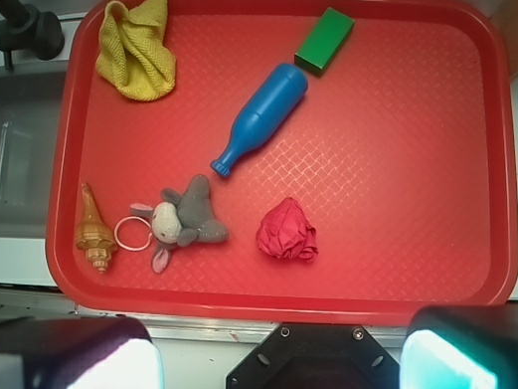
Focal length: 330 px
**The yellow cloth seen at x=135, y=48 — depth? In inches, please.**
Looks like 11.1 inches.

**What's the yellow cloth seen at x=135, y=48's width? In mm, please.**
roughly 59 millimetres

